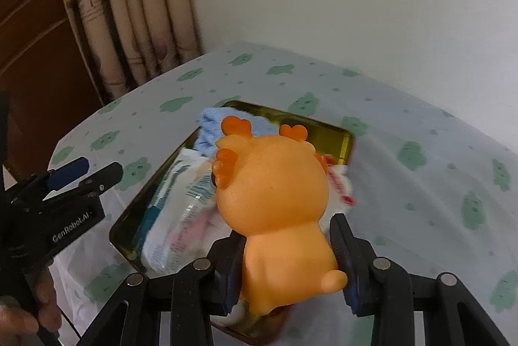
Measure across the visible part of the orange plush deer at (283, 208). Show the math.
Physical size: about 4.3 cm
Edge pixels: (224, 219), (327, 200)
Size in the image = sqrt((327 - 224)^2 + (219 - 200)^2) = 105 px
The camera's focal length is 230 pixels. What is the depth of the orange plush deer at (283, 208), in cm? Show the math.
Depth = focal length * physical size / size in the image = 230 * 4.3 / 105 = 9.4 cm
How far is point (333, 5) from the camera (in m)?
0.390
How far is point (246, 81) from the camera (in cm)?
44.1
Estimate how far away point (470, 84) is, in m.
0.305
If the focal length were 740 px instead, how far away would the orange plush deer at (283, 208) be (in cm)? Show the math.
Depth = focal length * physical size / size in the image = 740 * 4.3 / 105 = 30.3 cm
